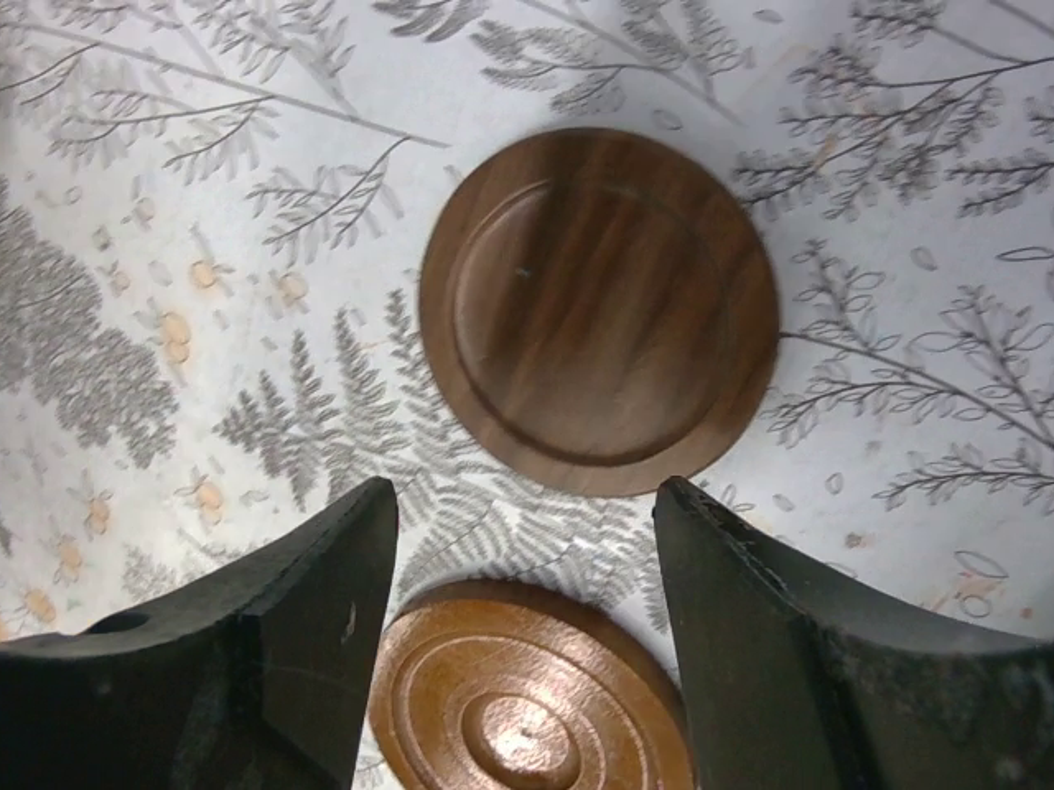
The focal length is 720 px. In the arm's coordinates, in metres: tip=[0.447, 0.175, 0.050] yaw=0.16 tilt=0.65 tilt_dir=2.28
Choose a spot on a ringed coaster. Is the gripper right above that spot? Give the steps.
Ringed coaster: pixel (601, 303)
Spot straight below the gripper: (578, 431)
Error right in the picture ≈ 0.005 m
Error up in the picture ≈ 0.033 m
Picture right, in the arm's axes = (cos(yaw), sin(yaw)) = (cos(0.16), sin(0.16)) = (0.987, 0.159)
Picture up, in the arm's axes = (-sin(yaw), cos(yaw)) = (-0.159, 0.987)
Move = error right × picture right + error up × picture up = 0.005 × (0.987, 0.159) + 0.033 × (-0.159, 0.987) = (0.000, 0.033) m
New position = tip + move = (0.447, 0.175) + (0.000, 0.033) = (0.447, 0.208) m
Length of the move = √(0.000² + 0.033²) = 0.033 m
Lined up (within 0.02 m)? 0.033 ≥ 0.02, so no
